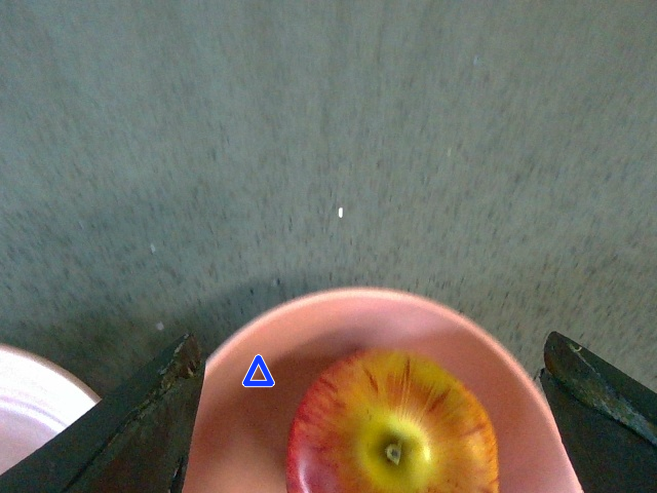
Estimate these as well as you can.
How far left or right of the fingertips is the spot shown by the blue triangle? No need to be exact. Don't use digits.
left by four centimetres
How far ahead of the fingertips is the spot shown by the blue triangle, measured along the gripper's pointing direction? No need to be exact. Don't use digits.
three centimetres
